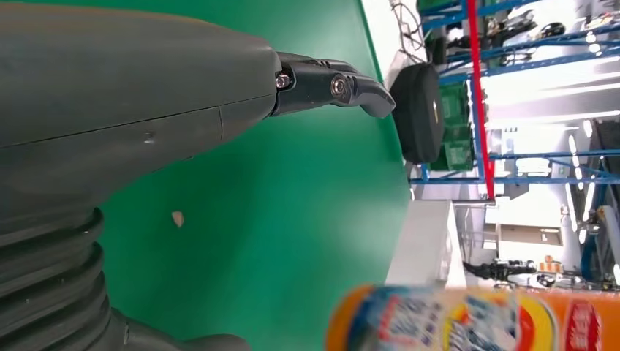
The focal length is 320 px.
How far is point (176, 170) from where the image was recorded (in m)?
0.337
